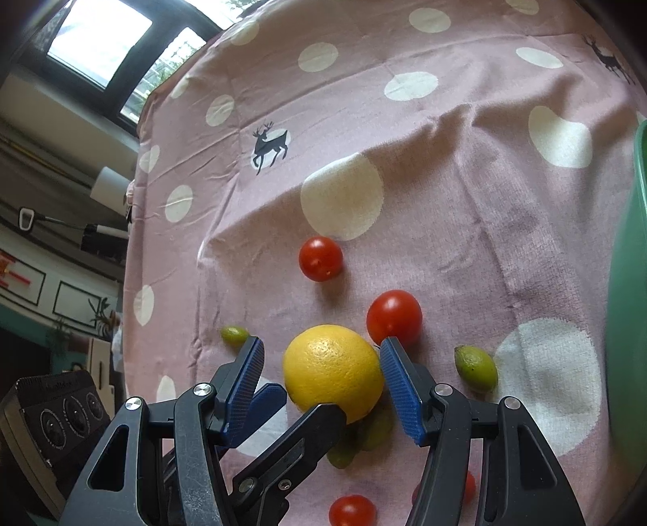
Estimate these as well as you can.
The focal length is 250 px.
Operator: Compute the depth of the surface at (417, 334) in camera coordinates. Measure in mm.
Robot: 124 millimetres
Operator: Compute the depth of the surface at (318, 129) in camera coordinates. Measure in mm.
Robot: 261 millimetres
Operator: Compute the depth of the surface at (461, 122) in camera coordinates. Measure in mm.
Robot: 129 millimetres
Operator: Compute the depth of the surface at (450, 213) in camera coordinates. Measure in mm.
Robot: 138 millimetres
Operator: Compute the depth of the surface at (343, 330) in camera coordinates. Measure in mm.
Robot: 127 millimetres
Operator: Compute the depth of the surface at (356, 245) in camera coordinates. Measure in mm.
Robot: 181 millimetres
